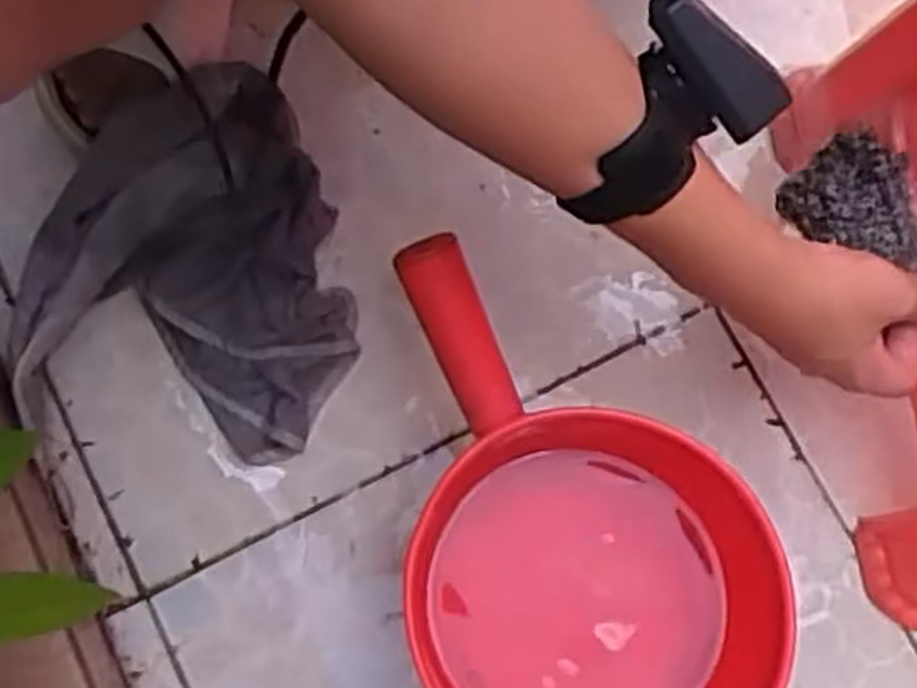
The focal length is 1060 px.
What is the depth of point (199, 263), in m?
0.618
